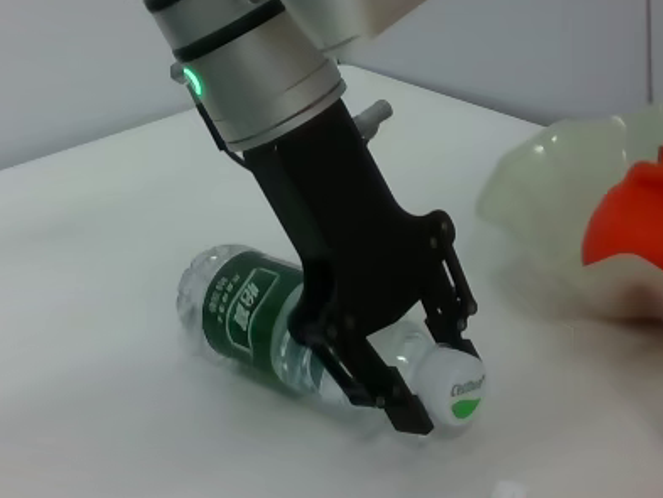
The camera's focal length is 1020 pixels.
Input: Say which is nearer to the lens: point (393, 97) or point (476, 333).
Output: Point (476, 333)
Input: Say which is nearer to the lens: the bottle seen at (250, 314) or point (282, 110).
Output: Point (282, 110)
Input: Say which is nearer to the lens: point (54, 306) or point (458, 353).
Output: Point (458, 353)
Input: From the bottle seen at (250, 314), how far is point (282, 110)? In cm, please.
Output: About 14.7 centimetres
Input: Find out if point (309, 448) is farther than 29 centimetres from the camera
Reply YES or NO.
Output: YES
Input: Estimate the distance from the camera to point (618, 375). In cm, please.
Output: About 50.5 centimetres
